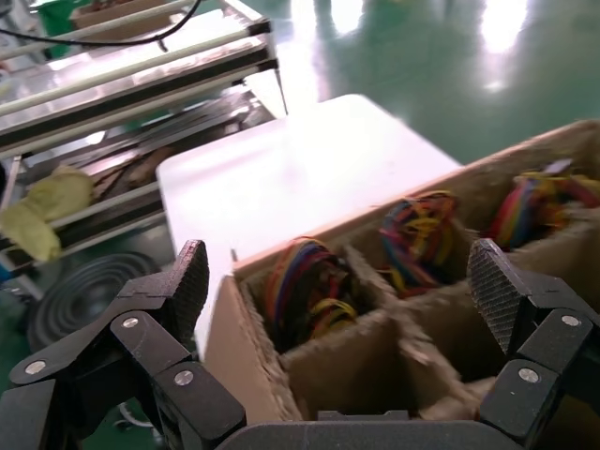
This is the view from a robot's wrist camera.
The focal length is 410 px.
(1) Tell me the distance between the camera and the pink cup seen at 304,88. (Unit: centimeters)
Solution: I can't tell, because I don't see any pink cup.
